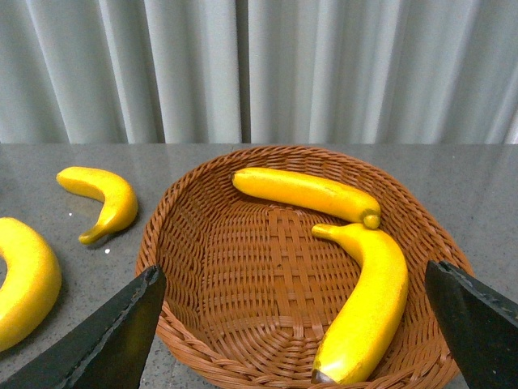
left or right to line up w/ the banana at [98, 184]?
left

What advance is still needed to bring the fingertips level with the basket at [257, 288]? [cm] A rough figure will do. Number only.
14

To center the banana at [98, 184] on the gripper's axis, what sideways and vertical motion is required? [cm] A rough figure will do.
22 left, 12 down

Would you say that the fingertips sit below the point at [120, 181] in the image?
yes

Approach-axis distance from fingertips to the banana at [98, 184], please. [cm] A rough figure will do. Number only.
30

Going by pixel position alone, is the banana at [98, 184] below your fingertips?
no

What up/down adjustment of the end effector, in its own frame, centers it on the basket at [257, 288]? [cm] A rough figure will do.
15 down

